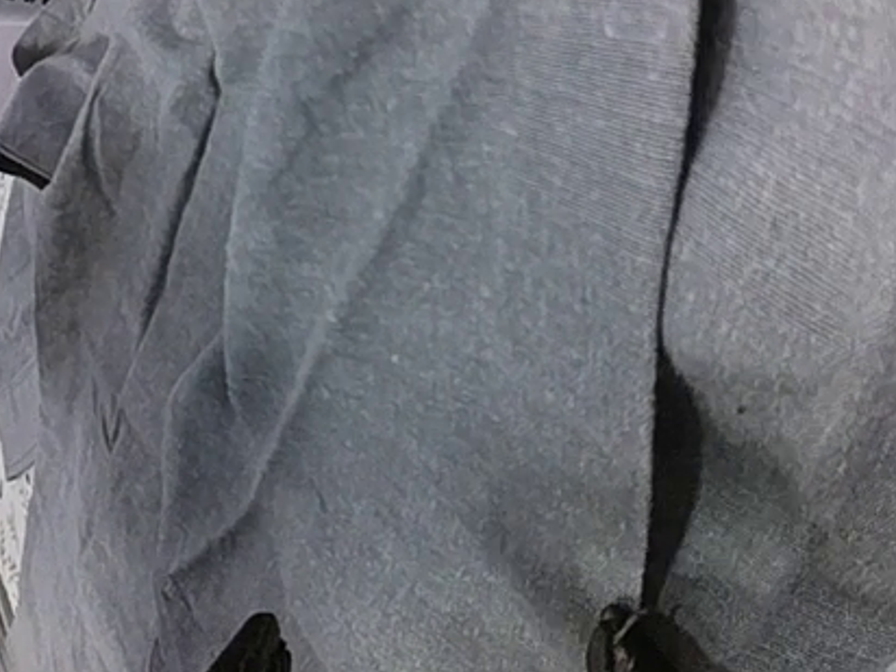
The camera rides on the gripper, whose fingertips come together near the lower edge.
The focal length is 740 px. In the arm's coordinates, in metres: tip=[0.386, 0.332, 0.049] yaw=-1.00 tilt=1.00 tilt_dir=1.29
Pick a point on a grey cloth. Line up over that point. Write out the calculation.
Grey cloth: pixel (366, 148)
Going straight down, the gripper lands at: (574, 601)
Error right in the image ≈ -0.048 m
Error up in the image ≈ 0.095 m
Image right, in the arm's axes = (cos(yaw), sin(yaw)) = (cos(-1.00), sin(-1.00)) = (0.540, -0.841)
Image up, in the arm's axes = (-sin(yaw), cos(yaw)) = (0.841, 0.540)
Move = error right * image right + error up * image up = -0.048 * (0.540, -0.841) + 0.095 * (0.841, 0.540) = (0.054, 0.092) m
Target = tip + move = (0.386, 0.332) + (0.054, 0.092) = (0.440, 0.424) m
Length of the move = sqrt(0.054^2 + 0.092^2) = 0.107 m
Already lined up (within 0.02 m)? 0.107 >= 0.02, so no
